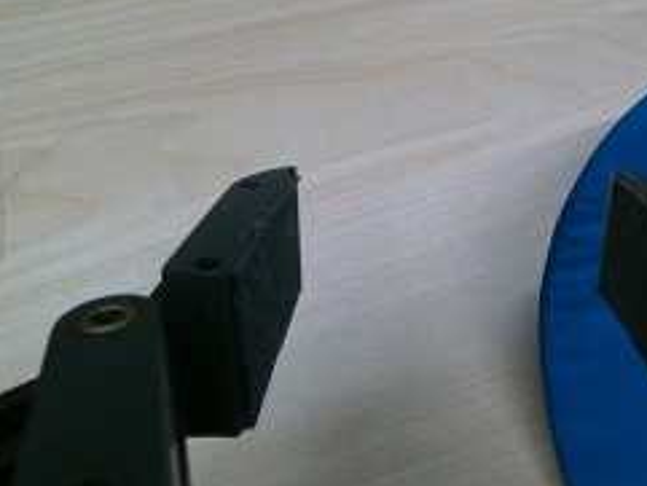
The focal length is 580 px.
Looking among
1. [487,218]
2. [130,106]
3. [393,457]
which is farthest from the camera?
[130,106]

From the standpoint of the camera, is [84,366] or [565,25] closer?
[84,366]

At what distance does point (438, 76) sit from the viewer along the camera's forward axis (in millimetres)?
177

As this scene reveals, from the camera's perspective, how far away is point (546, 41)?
0.591 ft

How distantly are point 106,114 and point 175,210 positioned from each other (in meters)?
0.042

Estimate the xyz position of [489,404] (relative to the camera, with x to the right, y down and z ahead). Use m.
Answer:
(0.038, 0.037, 0.131)

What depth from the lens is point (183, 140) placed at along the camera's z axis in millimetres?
173

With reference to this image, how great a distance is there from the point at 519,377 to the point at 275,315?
0.071m

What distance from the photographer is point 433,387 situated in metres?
0.134

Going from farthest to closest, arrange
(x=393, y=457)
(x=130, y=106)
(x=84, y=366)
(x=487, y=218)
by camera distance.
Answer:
(x=130, y=106) > (x=487, y=218) > (x=393, y=457) > (x=84, y=366)

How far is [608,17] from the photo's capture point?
0.183 metres

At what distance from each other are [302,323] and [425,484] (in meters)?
0.046

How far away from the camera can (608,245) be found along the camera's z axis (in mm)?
97

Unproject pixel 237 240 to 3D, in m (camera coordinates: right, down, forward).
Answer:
(-0.011, 0.000, 0.081)

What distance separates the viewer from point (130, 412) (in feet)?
0.196

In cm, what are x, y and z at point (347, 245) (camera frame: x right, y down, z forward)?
(0.7, 0.1, 15.3)

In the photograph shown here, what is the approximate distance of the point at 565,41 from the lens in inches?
7.07

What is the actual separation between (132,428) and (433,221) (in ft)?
0.358

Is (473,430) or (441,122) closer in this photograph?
(473,430)

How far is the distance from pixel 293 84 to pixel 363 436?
0.105 metres

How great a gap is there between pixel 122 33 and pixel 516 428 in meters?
0.168

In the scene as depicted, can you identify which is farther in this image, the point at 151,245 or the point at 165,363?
the point at 151,245

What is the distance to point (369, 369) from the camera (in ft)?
0.452
